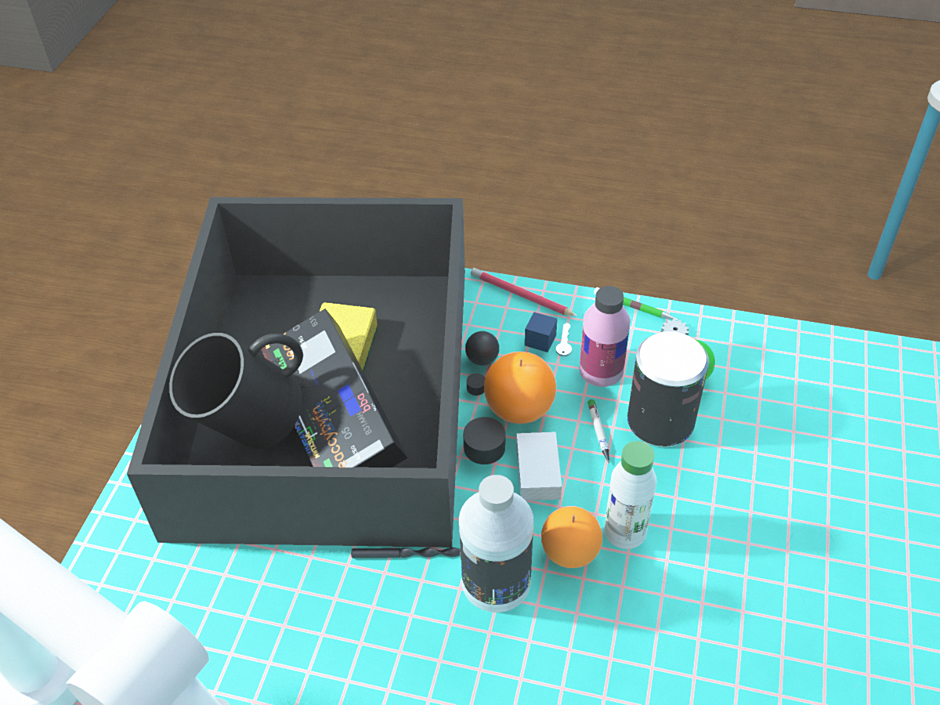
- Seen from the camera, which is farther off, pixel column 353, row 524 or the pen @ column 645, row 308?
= pen @ column 645, row 308
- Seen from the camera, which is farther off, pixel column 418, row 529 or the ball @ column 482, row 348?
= ball @ column 482, row 348
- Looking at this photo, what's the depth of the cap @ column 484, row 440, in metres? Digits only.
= 1.113
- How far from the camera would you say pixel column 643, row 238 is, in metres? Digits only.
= 2.329
